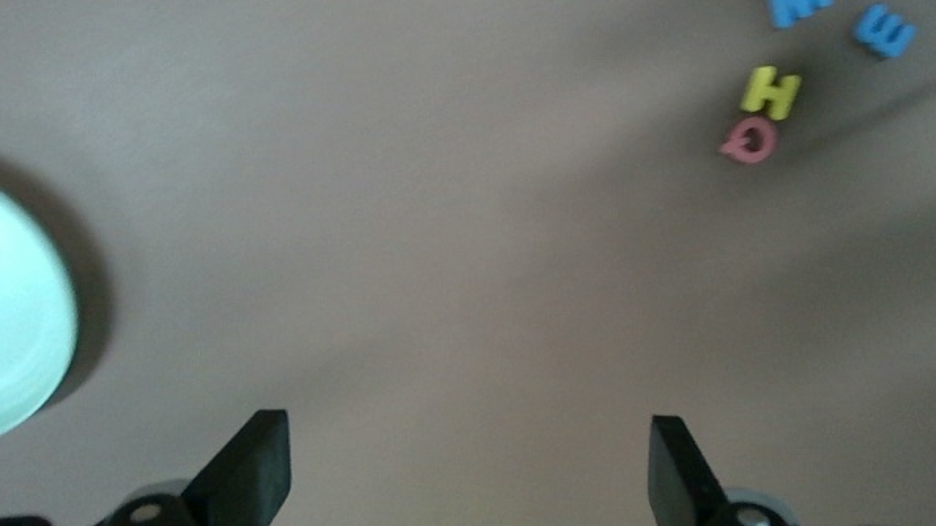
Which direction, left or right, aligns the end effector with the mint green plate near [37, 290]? It's left for the mint green plate near [37, 290].
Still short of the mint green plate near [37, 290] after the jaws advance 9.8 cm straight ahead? yes
